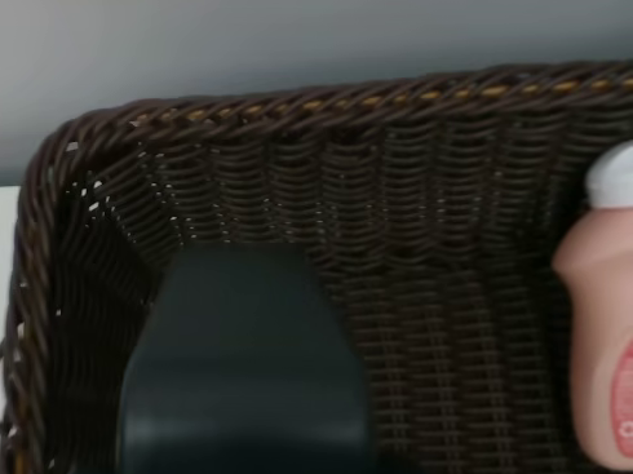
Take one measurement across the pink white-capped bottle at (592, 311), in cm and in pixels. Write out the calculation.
Real span ≈ 10.0 cm
Endpoints: (592, 168), (592, 459)
Span in pixels = 459 - 168 = 291 px
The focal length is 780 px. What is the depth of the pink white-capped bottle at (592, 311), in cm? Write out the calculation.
Distance = focal length * real span / span in pixels = 780 * 10.0 / 291 = 26.8 cm
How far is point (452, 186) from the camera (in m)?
0.30
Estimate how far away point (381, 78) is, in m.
0.34
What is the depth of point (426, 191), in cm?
30.2
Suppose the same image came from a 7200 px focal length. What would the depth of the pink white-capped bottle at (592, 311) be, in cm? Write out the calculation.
Distance = focal length * real span / span in pixels = 7200 * 10.0 / 291 = 247.4 cm
